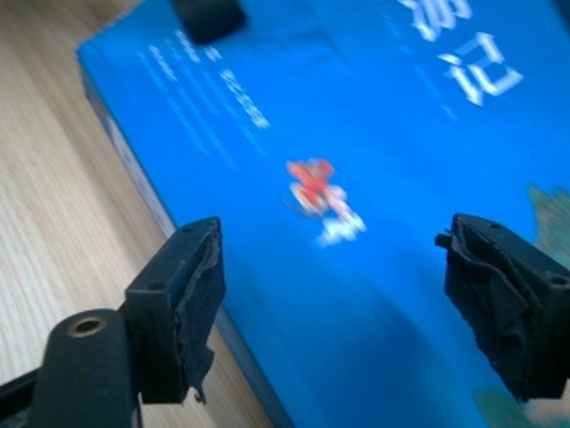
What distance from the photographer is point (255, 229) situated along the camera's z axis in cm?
12.1

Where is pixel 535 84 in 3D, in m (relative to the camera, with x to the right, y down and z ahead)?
(0.112, -0.058, 0.167)

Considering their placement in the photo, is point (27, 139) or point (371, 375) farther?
point (27, 139)

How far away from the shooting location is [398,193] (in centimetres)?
13.5

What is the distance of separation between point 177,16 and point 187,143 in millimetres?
66

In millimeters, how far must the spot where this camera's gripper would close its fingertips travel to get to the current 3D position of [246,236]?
27

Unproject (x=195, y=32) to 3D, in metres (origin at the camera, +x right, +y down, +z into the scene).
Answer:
(-0.036, -0.072, 0.155)

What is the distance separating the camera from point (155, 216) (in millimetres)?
148

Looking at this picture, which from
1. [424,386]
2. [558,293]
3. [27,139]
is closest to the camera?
[558,293]

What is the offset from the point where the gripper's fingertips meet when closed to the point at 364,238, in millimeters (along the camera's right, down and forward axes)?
(12, -1, 12)

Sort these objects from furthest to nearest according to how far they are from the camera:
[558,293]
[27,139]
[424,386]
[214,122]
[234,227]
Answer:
[27,139], [214,122], [234,227], [424,386], [558,293]

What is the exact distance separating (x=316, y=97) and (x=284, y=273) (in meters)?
0.077

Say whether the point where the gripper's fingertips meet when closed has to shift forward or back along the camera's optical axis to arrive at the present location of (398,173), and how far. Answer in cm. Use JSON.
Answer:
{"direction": "forward", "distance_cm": 2.8}

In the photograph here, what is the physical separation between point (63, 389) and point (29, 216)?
0.124 meters

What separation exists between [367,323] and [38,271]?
0.378 feet

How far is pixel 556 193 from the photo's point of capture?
14.1 centimetres

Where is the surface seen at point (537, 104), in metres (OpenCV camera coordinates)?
(0.110, -0.048, 0.163)

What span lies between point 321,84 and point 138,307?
12.3 centimetres

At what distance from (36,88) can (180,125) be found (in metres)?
0.095

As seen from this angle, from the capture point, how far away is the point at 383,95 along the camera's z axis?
15.9 centimetres

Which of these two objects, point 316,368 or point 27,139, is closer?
point 316,368

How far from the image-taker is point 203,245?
0.079 m

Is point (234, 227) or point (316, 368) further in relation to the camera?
point (234, 227)

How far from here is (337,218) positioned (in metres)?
0.126

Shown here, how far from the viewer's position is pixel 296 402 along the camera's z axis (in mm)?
96

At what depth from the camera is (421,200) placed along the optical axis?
5.27 inches

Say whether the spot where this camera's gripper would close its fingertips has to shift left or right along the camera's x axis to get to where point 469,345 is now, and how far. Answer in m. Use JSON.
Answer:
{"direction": "right", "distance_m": 0.039}
